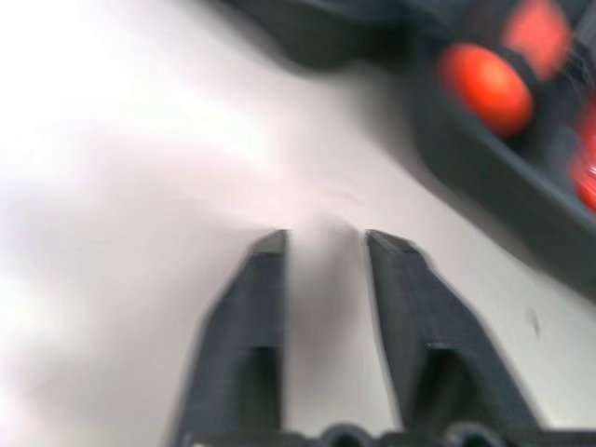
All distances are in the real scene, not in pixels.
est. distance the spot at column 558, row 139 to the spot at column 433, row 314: 2.9 inches.
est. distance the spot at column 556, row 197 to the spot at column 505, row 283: 1.2 inches.
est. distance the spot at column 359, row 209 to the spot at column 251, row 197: 1.3 inches.
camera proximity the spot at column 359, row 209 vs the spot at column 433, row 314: The spot at column 433, row 314.
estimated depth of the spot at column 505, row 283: 4.4 inches.
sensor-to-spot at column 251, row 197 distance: 4.2 inches.
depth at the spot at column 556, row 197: 3.8 inches.
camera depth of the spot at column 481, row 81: 4.2 inches.
